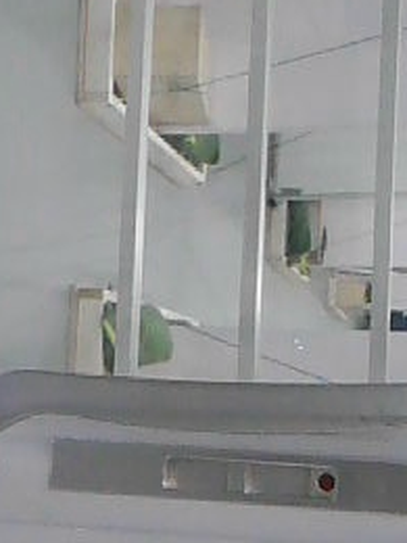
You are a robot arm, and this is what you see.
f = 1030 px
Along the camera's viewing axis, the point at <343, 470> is 50 centimetres out.
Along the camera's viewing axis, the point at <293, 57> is 55 centimetres out.
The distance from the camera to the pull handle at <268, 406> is 47 centimetres.
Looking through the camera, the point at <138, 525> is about 52 centimetres away.
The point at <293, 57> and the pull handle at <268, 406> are 19 centimetres apart.
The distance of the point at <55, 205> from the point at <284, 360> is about 16 centimetres.
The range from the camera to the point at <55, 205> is 58 centimetres.
